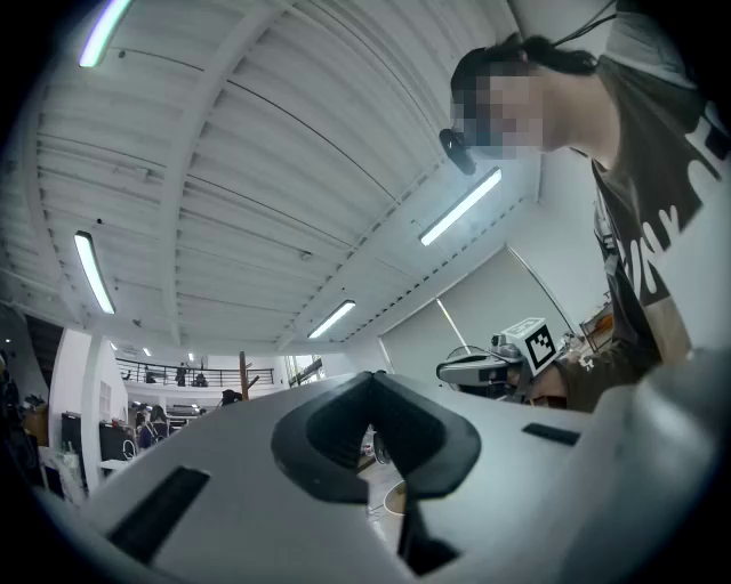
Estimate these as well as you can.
[request] i need the depth for the surface at <268, 376>
[reply] 609 cm
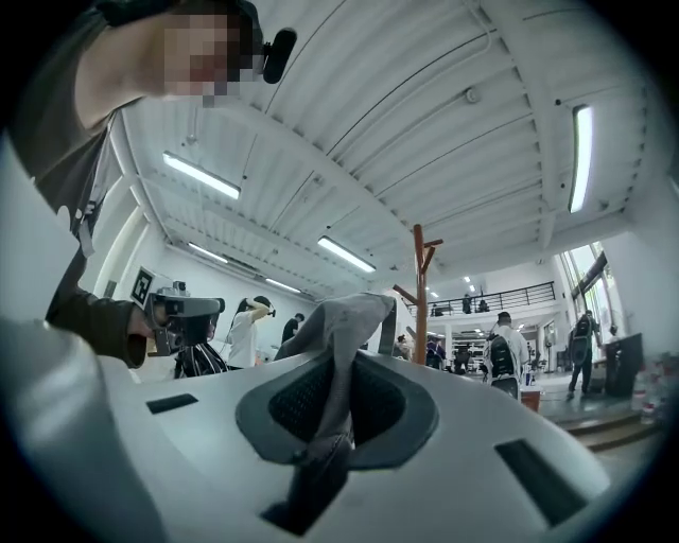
[request] i need the depth for the surface at <288, 297>
[reply] 545 cm
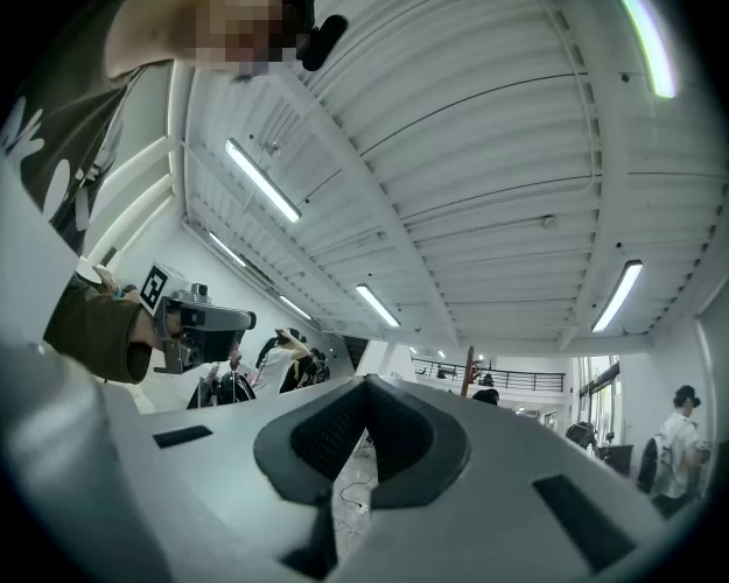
[request] i need the depth for the surface at <497, 378>
[reply] 589 cm
